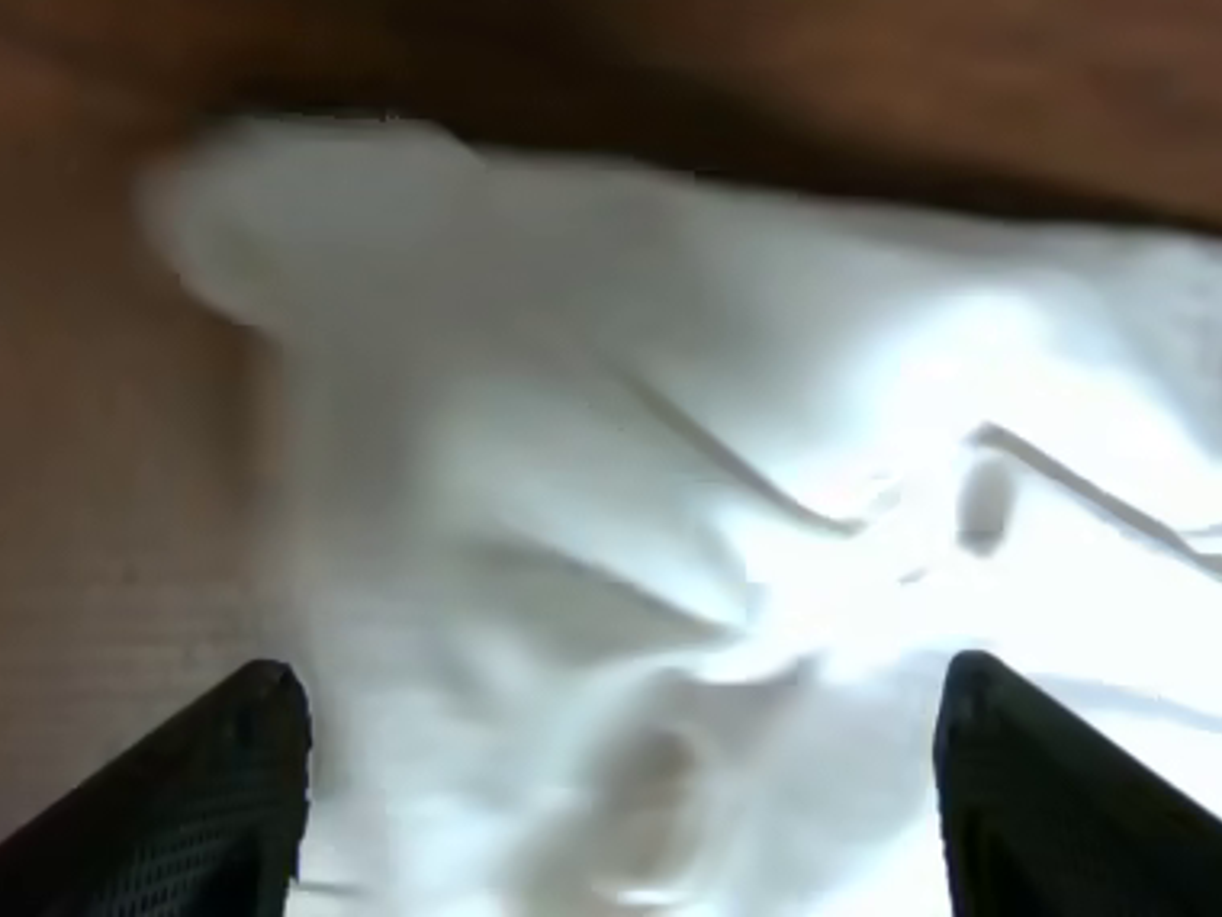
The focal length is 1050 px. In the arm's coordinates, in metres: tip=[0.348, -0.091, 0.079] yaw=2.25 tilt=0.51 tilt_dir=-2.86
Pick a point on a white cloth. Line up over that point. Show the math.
White cloth: at (738, 448)
Spot straight below the gripper: (484, 536)
Error right in the image ≈ 0.043 m
Error up in the image ≈ 0.015 m
Image right, in the arm's axes = (cos(yaw), sin(yaw)) = (cos(2.25), sin(2.25)) = (-0.628, 0.778)
Image up, in the arm's axes = (-sin(yaw), cos(yaw)) = (-0.778, -0.628)
Move = error right × image right + error up × image up = 0.043 × (-0.628, 0.778) + 0.015 × (-0.778, -0.628) = (-0.039, 0.024) m
Goal = tip + move = (0.348, -0.091) + (-0.039, 0.024) = (0.309, -0.067) m
Length of the move = √((-0.039)² + 0.024²) = 0.046 m
Already lined up (within 0.02 m)? 0.046 ≥ 0.02, so no
